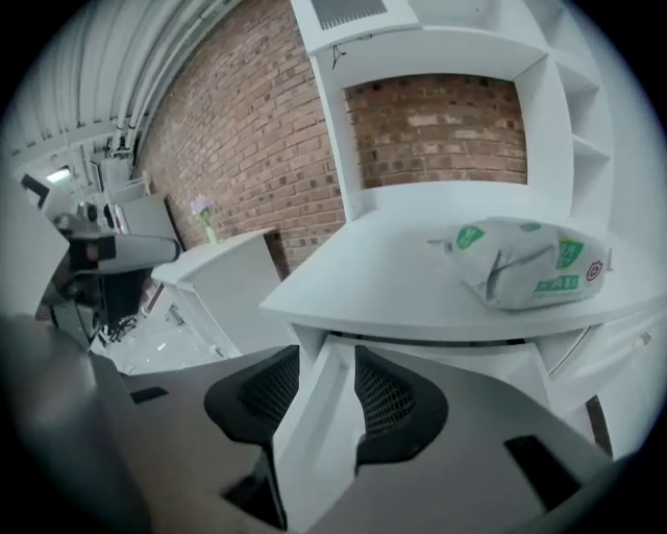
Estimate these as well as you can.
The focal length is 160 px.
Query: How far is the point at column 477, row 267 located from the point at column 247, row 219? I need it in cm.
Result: approx. 113.9 centimetres
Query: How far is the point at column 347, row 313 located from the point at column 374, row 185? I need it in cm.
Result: approx. 65.2 centimetres
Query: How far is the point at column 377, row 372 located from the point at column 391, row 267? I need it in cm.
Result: approx. 12.8 centimetres
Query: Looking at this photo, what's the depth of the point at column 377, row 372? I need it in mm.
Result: approx. 77 millimetres
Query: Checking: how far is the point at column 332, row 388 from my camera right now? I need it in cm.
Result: approx. 22.8 centimetres
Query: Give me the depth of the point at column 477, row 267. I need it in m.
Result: approx. 0.086 metres
